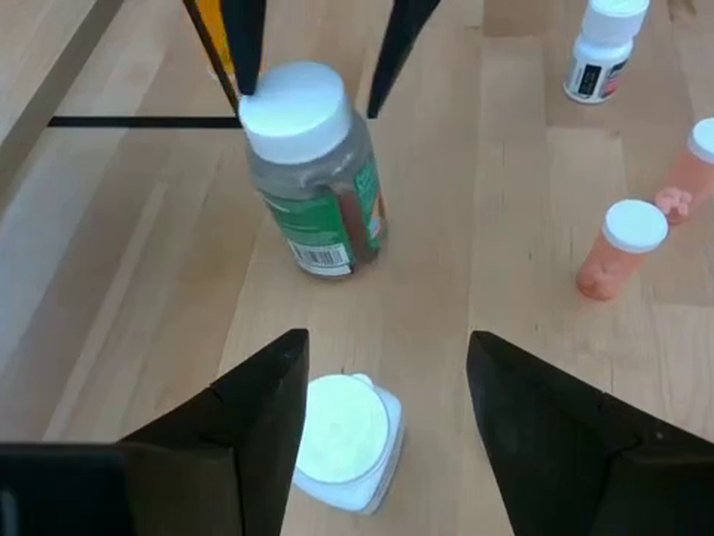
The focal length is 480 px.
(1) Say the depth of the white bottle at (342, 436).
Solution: The camera is 0.177 m from the white bottle at (342, 436).
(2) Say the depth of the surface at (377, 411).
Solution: The camera is 0.180 m from the surface at (377, 411).
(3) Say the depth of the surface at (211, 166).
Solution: The camera is 0.380 m from the surface at (211, 166).
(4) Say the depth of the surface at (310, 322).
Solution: The camera is 0.297 m from the surface at (310, 322).
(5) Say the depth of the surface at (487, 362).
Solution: The camera is 0.093 m from the surface at (487, 362).
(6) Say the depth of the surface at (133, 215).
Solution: The camera is 0.362 m from the surface at (133, 215).
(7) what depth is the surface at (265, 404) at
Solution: Somewhere near 0.070 m.
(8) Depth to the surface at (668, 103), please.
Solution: The surface at (668, 103) sits about 0.361 m away.
